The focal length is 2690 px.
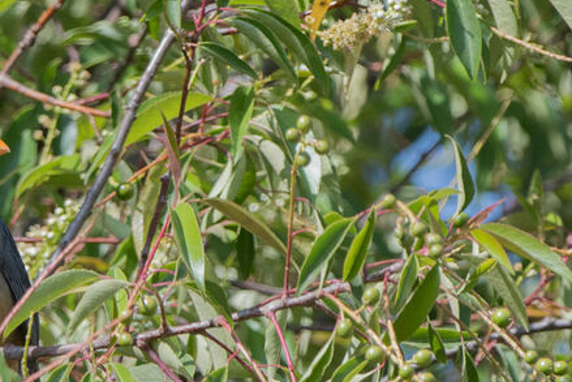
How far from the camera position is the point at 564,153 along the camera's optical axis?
11.7 metres

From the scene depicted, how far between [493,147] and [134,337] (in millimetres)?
5434

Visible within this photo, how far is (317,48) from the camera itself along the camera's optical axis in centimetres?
697

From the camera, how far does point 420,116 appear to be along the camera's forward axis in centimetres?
1216

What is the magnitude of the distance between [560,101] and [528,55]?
7.93ft

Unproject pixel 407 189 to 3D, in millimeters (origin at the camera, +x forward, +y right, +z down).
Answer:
(10546, 473, -5)

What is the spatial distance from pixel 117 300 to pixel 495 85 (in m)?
3.24

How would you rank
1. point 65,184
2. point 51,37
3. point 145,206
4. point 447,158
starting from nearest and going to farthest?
point 145,206 < point 65,184 < point 51,37 < point 447,158

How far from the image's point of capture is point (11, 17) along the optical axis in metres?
10.2

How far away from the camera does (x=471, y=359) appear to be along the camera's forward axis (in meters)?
6.43

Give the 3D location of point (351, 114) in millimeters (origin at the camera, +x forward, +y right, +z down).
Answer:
(10015, 241, -285)

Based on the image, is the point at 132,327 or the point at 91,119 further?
the point at 91,119

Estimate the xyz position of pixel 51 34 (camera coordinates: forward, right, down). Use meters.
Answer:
(11.22, -0.98, -0.65)

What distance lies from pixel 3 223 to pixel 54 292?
5.02 meters

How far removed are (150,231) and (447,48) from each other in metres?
2.49

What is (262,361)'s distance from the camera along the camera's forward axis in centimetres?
742

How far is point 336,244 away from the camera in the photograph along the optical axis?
210 inches

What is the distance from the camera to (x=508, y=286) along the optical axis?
6195 mm

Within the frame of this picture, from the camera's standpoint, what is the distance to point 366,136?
535 inches

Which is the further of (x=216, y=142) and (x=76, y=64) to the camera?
(x=76, y=64)

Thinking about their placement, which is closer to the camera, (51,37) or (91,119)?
(91,119)

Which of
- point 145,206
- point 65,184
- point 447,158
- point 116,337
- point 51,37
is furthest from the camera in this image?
point 447,158

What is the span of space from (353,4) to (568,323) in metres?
1.47
